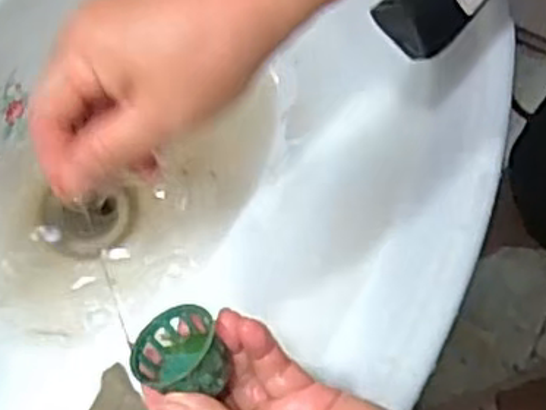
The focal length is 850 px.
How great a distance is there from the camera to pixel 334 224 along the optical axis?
48.8 centimetres

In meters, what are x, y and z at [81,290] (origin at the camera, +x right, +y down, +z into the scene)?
(-0.119, 0.053, 0.528)

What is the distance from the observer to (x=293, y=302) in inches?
19.04

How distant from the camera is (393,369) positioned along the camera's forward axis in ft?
1.387

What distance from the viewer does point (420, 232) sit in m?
0.452

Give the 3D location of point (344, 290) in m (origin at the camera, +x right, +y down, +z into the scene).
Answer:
(0.037, 0.044, 0.467)

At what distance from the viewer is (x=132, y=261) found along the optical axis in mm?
537

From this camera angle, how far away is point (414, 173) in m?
0.472

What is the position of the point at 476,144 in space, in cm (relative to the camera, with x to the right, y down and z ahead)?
(10.7, -3.3, 46.3)

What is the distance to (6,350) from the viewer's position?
50.9 cm

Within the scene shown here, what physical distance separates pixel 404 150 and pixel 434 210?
0.142 feet

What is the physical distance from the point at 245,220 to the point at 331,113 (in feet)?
0.276

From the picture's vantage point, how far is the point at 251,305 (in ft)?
1.633

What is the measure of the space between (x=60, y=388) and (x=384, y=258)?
0.670 ft

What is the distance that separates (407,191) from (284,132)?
0.102m

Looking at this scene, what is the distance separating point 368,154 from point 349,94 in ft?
0.148

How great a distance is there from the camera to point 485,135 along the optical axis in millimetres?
463

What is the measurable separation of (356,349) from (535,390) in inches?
31.30
